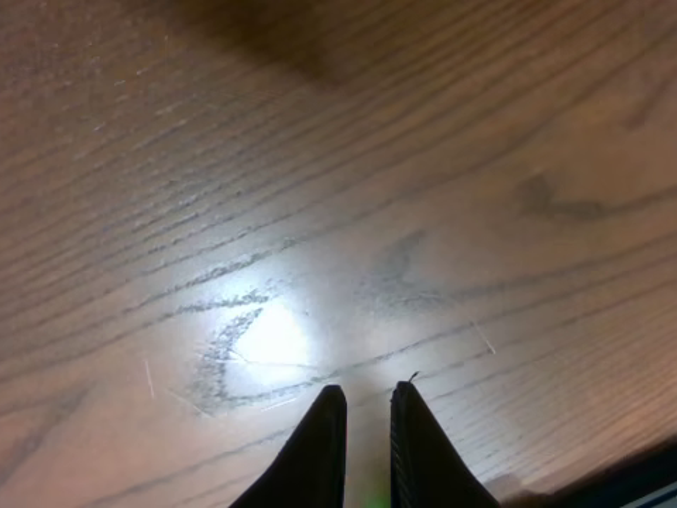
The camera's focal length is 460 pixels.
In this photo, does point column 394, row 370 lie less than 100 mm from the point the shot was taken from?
no
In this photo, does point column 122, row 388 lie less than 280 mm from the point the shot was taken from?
yes
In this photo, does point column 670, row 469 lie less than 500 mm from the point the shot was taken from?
yes
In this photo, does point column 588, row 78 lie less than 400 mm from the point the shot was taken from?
yes
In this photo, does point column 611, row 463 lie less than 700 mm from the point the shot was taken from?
yes
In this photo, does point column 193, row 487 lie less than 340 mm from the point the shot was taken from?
yes
